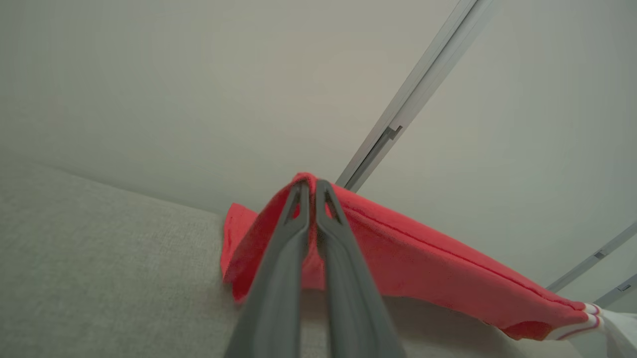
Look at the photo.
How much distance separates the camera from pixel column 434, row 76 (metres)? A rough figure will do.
Around 0.47 m.
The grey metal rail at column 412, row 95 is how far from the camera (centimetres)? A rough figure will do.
Around 49 cm.
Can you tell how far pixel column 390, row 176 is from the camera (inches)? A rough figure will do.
Around 23 in.
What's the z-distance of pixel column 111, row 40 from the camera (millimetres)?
Around 378 mm.
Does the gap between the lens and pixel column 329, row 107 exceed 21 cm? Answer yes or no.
Yes.
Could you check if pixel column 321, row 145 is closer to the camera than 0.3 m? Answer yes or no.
No.
